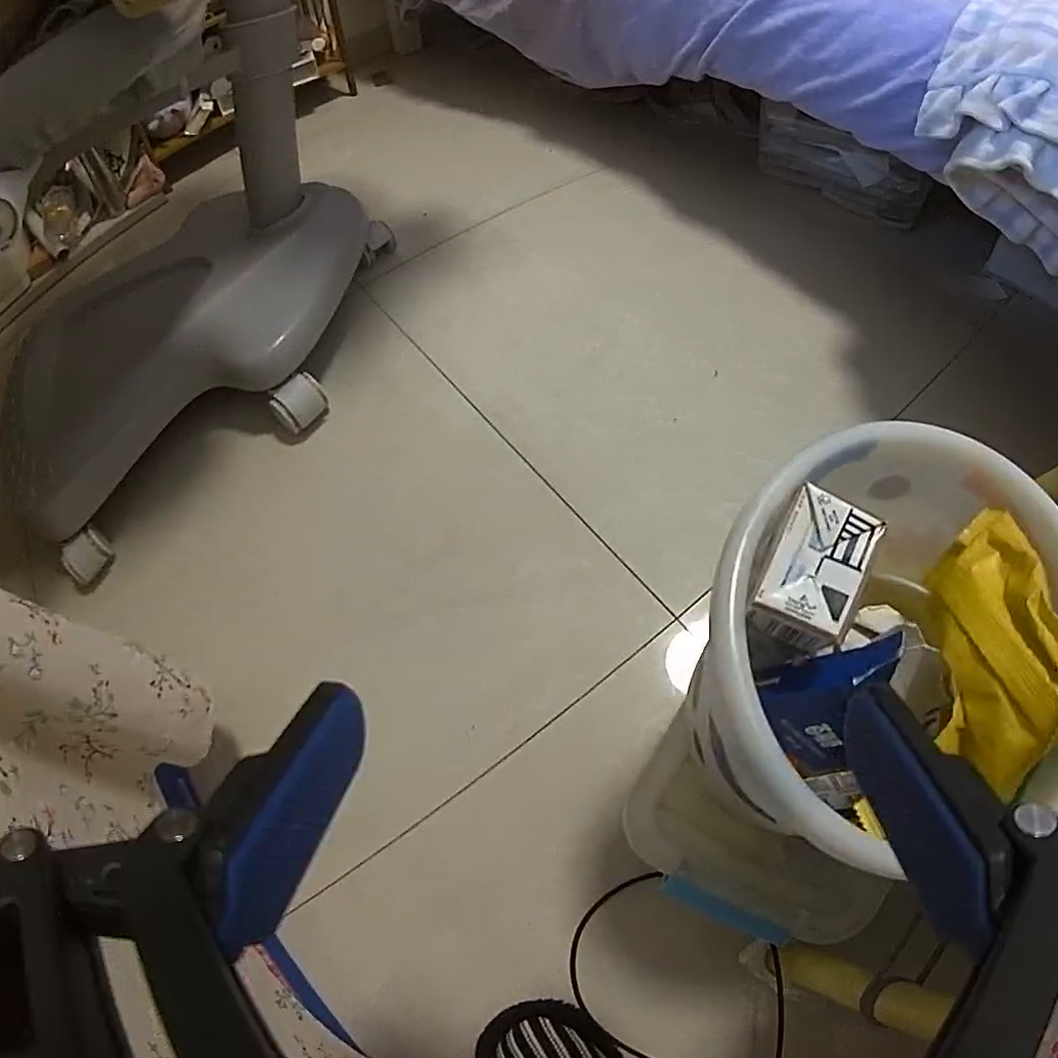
The white trash bin sits 26.9 cm from the camera.
Measured from the camera, the closer of the yellow wrapper @ x=1023, y=674 and the grey wheeled stand is the yellow wrapper.
Measured point to point, the white trash bin @ x=921, y=476 and the blue packet @ x=807, y=698 are 12.6 cm apart.
